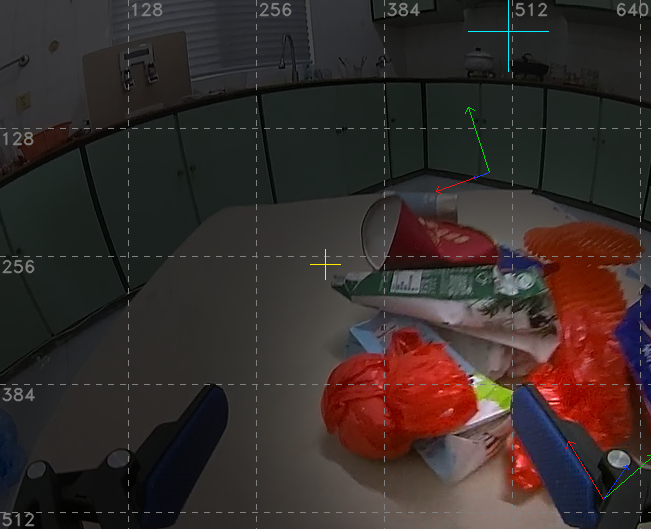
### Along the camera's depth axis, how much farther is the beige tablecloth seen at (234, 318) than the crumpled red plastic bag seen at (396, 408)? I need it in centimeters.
16.7 centimetres

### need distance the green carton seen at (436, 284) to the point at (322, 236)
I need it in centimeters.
25.1 centimetres

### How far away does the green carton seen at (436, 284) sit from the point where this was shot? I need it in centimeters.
19.7 centimetres

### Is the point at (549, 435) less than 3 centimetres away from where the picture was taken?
Nope

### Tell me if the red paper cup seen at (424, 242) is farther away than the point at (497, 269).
Yep

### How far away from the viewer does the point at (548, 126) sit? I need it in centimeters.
169.8 centimetres

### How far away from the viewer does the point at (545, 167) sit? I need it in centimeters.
183.4 centimetres

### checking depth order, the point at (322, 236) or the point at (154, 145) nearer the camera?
The point at (322, 236)

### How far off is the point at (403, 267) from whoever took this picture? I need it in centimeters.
22.3 centimetres

